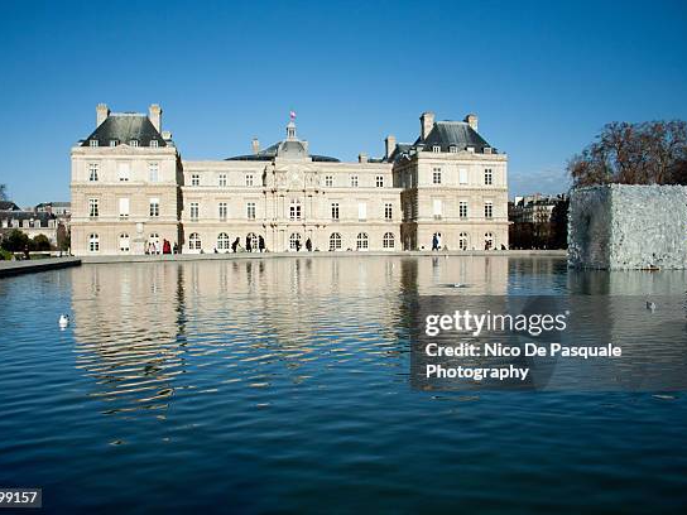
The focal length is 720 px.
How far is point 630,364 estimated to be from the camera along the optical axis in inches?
399

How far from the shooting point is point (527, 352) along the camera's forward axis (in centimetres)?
1121

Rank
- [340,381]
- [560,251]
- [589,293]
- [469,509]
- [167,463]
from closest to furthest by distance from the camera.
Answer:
[469,509], [167,463], [340,381], [589,293], [560,251]

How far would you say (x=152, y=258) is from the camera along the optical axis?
53.7 metres

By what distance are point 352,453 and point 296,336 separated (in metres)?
6.66

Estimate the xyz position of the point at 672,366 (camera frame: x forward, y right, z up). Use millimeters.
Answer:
(9899, 4494, -1493)

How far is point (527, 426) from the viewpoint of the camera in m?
7.17

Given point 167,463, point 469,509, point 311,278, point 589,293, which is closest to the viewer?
point 469,509

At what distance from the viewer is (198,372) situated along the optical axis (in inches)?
386

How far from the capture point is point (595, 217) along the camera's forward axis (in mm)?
37014

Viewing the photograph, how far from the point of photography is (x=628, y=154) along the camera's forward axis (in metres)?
70.2

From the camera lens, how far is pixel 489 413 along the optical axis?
7662 mm

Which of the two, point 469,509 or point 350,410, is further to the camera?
point 350,410

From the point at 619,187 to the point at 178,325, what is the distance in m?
27.3

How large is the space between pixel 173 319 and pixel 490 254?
2048 inches

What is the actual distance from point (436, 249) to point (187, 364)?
61.1 meters

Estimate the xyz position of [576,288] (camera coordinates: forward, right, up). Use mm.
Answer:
(23276, 7487, -995)

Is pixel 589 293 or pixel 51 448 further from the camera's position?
pixel 589 293

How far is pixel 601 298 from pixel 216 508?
16492 millimetres

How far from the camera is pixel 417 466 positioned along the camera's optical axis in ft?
19.8

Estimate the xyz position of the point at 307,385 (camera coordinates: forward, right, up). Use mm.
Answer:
(8991, -448, -1594)

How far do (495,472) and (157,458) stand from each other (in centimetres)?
286
